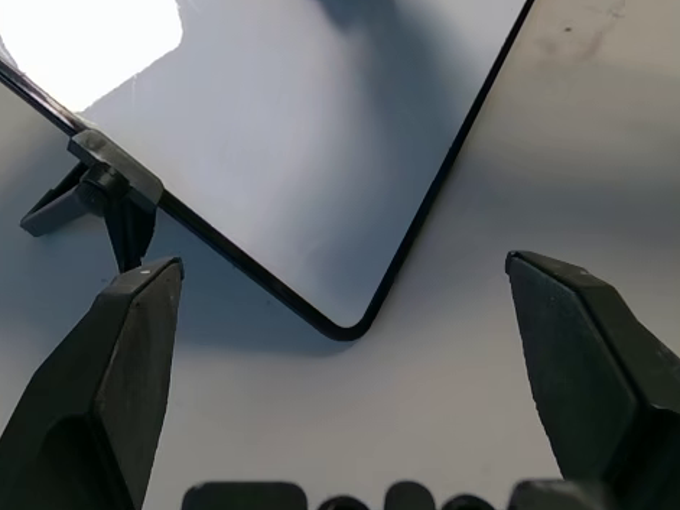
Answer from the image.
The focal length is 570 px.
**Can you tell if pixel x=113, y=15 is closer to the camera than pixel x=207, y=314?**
yes

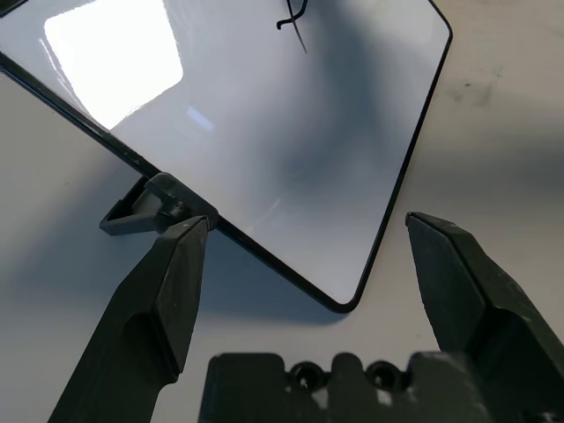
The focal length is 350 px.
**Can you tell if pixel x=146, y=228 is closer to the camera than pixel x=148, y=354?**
no

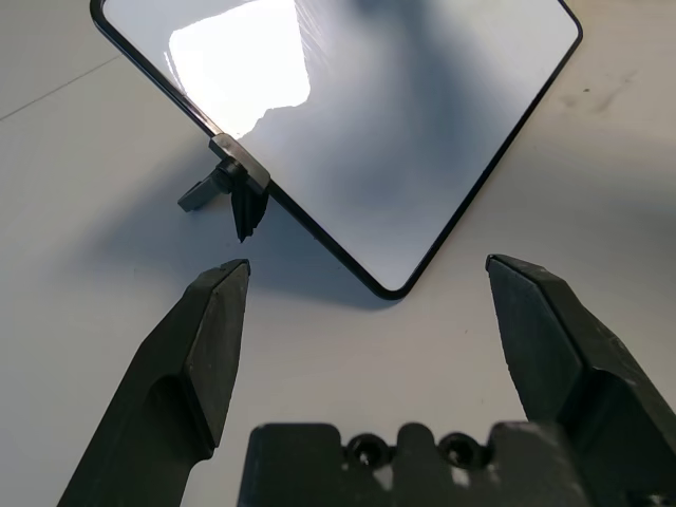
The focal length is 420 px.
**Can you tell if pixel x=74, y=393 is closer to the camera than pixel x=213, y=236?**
yes

